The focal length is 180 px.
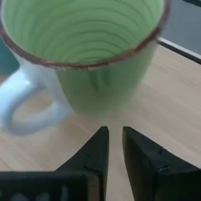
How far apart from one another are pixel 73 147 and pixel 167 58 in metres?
0.134

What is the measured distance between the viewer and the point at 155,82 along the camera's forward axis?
0.185 m

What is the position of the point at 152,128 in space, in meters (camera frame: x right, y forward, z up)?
(0.046, 0.164, -0.025)

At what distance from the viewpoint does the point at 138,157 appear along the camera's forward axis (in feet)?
0.255

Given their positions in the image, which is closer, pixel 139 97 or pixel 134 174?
pixel 134 174

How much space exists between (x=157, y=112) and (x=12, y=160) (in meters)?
0.137

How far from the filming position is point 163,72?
189mm

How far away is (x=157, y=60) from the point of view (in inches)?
7.69

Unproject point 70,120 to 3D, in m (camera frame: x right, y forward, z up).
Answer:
(-0.028, 0.168, -0.018)

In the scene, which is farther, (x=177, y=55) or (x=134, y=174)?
(x=177, y=55)

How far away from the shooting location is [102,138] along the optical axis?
0.282ft

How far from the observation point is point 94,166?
0.060 m

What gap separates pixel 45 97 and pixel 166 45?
15.6cm

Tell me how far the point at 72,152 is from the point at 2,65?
0.108 meters

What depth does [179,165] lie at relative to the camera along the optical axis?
0.063 metres

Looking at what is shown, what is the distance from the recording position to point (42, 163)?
0.152 meters

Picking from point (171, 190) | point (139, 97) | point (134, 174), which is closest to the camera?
point (171, 190)
